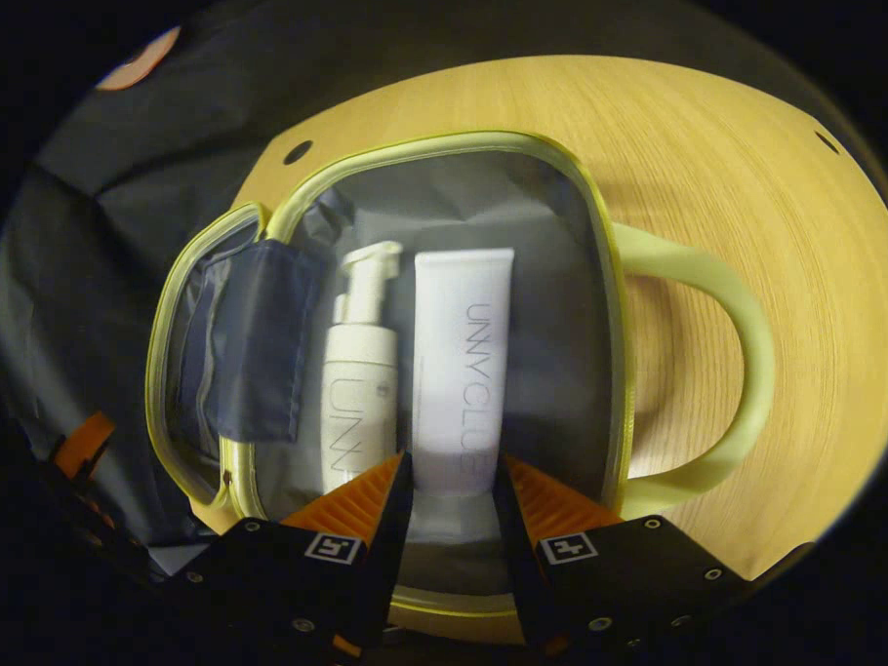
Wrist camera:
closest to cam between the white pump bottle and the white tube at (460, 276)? the white tube
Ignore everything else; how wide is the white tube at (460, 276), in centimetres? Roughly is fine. 4 centimetres
